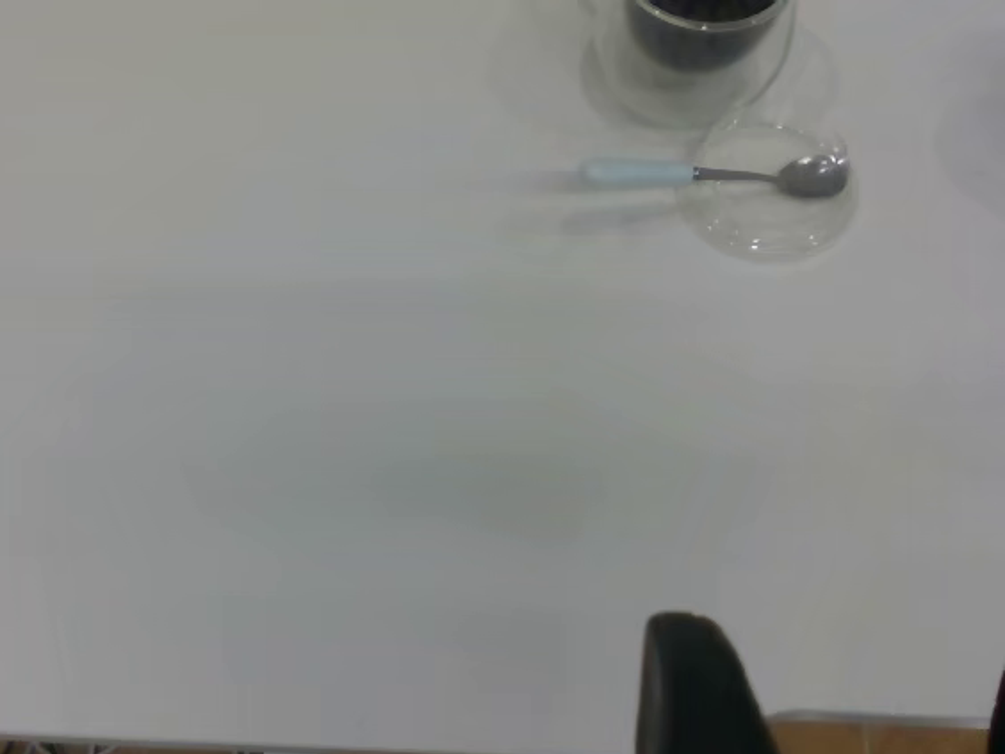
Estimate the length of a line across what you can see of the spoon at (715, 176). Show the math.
Real size ~ 13.5 cm
Opposite edges: (581, 176), (847, 176)
Apparent size = 847 - 581 = 266 px
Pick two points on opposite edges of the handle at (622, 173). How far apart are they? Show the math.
Real size ~ 5.8 cm
Opposite edges: (581, 173), (694, 173)
Apparent size = 694 - 581 = 113 px
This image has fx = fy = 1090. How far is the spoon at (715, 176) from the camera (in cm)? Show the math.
Depth = focal length * real size / apparent size = 1090 * 13.5 / 266 = 55.3 cm
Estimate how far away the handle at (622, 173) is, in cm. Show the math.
Depth = focal length * real size / apparent size = 1090 * 5.8 / 113 = 55.9 cm
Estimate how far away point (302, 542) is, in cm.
49.2
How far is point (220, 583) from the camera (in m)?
0.48
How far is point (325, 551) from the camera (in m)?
0.49
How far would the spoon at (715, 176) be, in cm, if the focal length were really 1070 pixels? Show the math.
Depth = focal length * real size / apparent size = 1070 * 13.5 / 266 = 54.3 cm
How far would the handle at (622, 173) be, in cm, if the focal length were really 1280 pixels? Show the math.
Depth = focal length * real size / apparent size = 1280 * 5.8 / 113 = 65.7 cm
